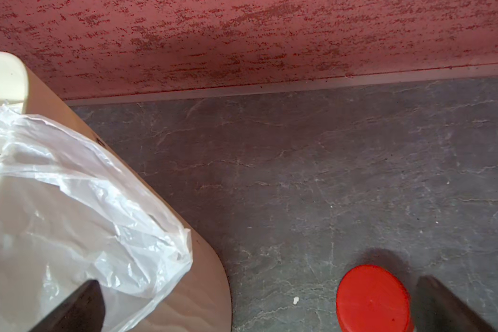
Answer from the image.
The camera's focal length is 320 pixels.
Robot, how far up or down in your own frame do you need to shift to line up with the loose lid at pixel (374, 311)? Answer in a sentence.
In the gripper's frame, the loose lid at pixel (374, 311)'s up/down displacement from the approach line is 18.5 cm down.

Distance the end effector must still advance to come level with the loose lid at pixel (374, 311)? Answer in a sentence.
Counting only the direction the gripper points, the loose lid at pixel (374, 311) is ahead of the jaw tips by 12.3 cm.

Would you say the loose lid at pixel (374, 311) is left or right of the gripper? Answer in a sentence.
The loose lid at pixel (374, 311) lies to the gripper's right.

